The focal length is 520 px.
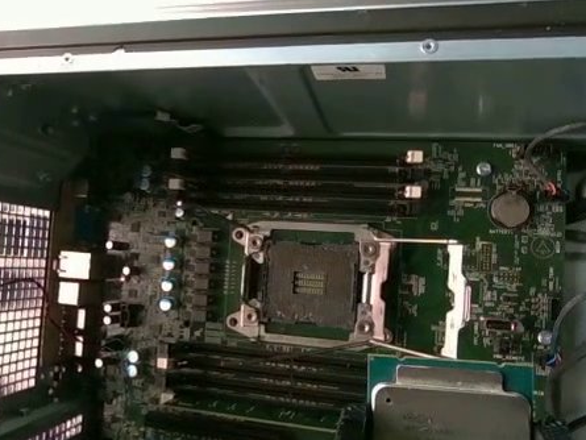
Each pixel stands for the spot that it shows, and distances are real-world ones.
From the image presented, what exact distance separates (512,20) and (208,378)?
0.25 meters

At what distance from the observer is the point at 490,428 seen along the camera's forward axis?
0.14 metres

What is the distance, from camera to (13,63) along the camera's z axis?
0.637 ft

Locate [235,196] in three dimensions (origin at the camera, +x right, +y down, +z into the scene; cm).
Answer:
(-3.7, -1.4, 32.6)

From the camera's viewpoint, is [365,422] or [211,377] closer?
[365,422]

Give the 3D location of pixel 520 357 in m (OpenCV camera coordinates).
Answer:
(0.132, 0.080, 0.310)

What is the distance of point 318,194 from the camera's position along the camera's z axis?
327 millimetres

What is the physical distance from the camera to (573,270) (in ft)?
1.07

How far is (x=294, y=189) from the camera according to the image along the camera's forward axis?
1.075 ft

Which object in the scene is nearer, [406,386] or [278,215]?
[406,386]

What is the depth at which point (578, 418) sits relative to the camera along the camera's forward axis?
31.4cm

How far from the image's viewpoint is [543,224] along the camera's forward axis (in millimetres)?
318

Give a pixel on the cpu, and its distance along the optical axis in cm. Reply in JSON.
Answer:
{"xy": [451, 438], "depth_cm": 14.6}

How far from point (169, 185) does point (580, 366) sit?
26.9 centimetres

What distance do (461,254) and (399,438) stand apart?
0.620ft

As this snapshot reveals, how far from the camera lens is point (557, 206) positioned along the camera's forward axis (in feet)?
1.04

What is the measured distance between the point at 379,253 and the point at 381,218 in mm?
22

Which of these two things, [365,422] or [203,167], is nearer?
[365,422]
